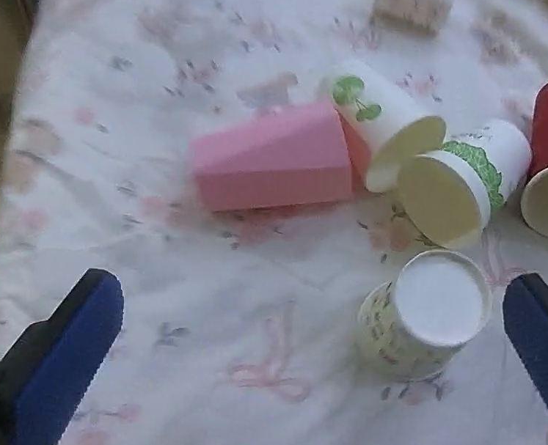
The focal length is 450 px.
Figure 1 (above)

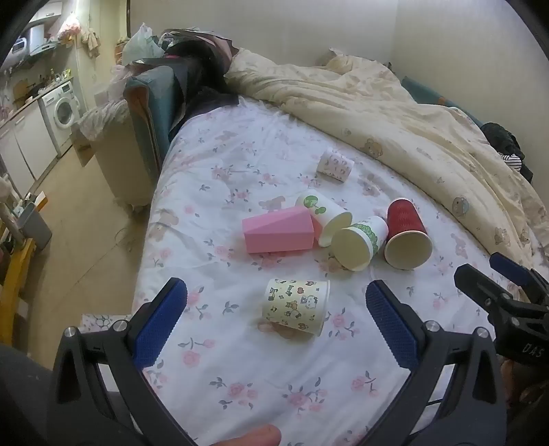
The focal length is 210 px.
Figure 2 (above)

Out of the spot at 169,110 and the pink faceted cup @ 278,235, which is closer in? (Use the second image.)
the pink faceted cup @ 278,235

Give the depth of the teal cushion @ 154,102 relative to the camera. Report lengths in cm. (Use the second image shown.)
~37.1 cm

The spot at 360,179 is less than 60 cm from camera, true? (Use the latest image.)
yes

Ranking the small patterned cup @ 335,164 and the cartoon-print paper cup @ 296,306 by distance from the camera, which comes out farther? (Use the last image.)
the small patterned cup

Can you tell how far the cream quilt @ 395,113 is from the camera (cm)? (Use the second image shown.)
~70.6 cm

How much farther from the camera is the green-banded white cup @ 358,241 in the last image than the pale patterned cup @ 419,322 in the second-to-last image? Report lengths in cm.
6.7 cm

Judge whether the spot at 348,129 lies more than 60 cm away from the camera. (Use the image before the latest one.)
no

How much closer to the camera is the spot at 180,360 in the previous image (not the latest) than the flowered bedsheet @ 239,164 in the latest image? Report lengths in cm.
19.3 cm

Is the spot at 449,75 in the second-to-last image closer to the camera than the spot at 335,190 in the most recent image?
yes

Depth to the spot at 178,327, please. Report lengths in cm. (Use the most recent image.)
~21.7 cm

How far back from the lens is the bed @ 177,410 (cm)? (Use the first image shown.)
~24.9 cm

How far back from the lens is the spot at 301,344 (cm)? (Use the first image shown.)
~27.5 cm

